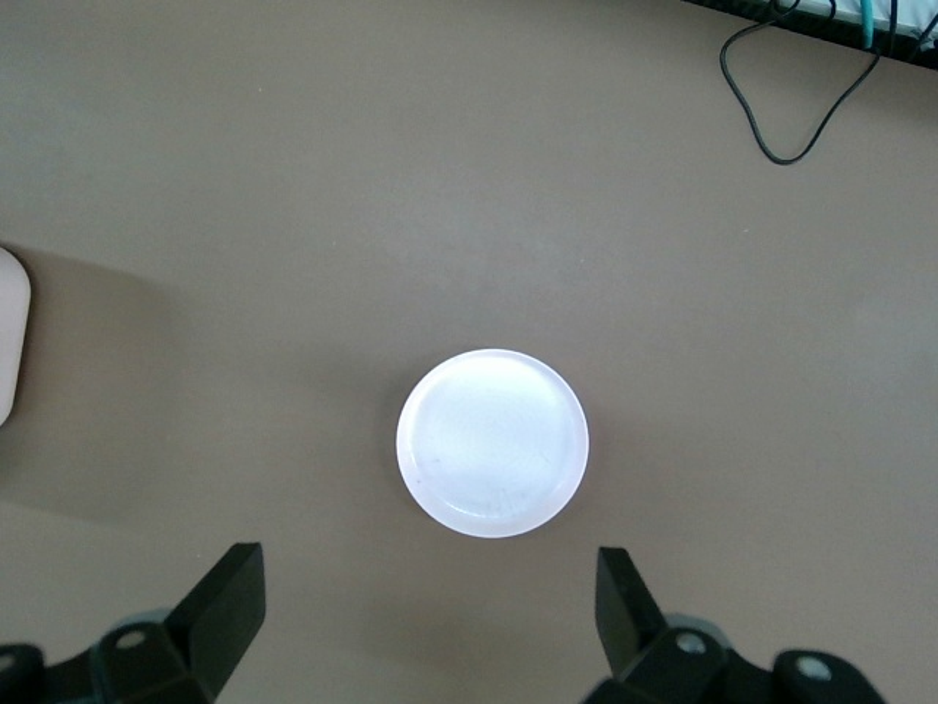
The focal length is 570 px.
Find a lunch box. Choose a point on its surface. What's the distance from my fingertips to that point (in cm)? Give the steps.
Where the fingertips would meet: at (435, 561), depth ≈ 16.4 cm
Lunch box: at (9, 335), depth ≈ 53.6 cm
Ahead = object depth - fingertip depth = 53.6 - 16.4 = 37.2 cm
Right of the fingertips ≈ -43.1 cm
Down from the fingertips ≈ -7.8 cm
Distance = sqrt(ahead^2 + right^2 + down^2) = sqrt(37.2^2 + (-43.1)^2 + (-7.8)^2) = 57.5 cm
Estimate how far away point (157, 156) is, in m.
0.548
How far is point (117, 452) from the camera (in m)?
0.570
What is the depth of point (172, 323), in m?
0.560
